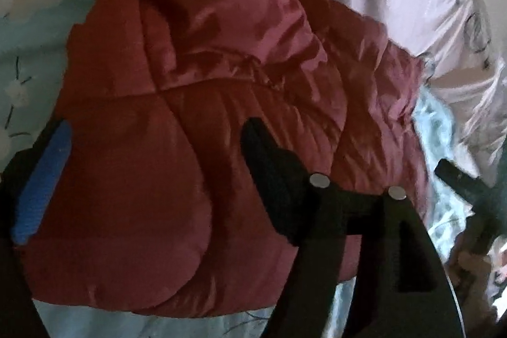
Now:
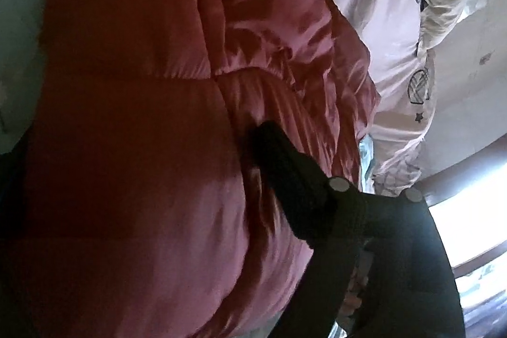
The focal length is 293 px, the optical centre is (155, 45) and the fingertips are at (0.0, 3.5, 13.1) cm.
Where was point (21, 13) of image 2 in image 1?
[54, 82]
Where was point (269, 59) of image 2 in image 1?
[234, 69]
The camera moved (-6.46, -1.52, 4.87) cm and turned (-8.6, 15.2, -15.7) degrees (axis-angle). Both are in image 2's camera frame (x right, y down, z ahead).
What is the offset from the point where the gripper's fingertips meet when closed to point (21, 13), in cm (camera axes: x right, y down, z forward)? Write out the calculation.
Same point in image 1: (54, 82)
Lens distortion: significant, but it mostly cancels in the depth
Corrected for the turn = (54, 82) rotated by (8.6, -15.2, 15.7) degrees = (-44, -4)
Parallax in x = -44 - 21 = -65 px
Pixels from centre = -44 - 155 = -199 px
Depth = (focal length · move right - pixels from centre · move ahead) / parallax = (293 · (-6.46) - (-199) · 4.87) / (-65) = (-1892.78 - (-969.13)) / (-65) = -923.65 / (-65) = 14.2 cm
Right of the camera ≈ -7.0 cm
Down from the camera ≈ -1.6 cm
Offset = (right, down, depth) - fingertips = (-7.0, -1.6, 14.2) - (0.0, 3.5, 13.1) = (-7.0, -5.1, 1.1) cm
Between the fingers? no
